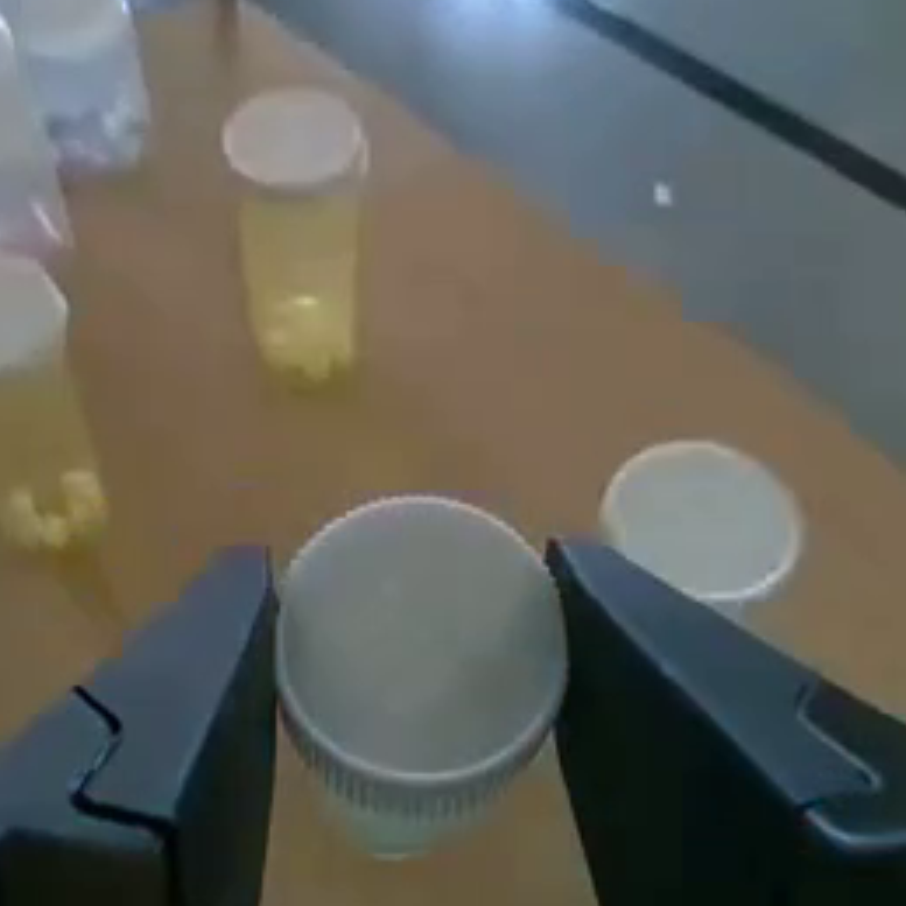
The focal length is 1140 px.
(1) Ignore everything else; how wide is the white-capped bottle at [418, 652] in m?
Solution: 0.026m
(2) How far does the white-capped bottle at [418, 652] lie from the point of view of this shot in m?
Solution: 0.098m
